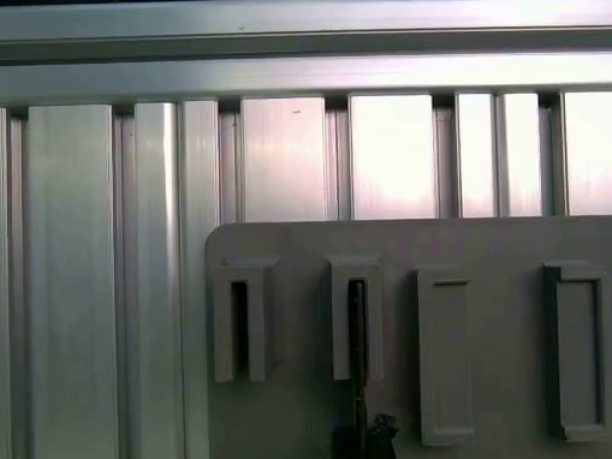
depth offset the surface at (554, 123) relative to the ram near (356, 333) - 25 mm.
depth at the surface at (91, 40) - 179 mm.
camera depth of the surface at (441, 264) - 164 mm.
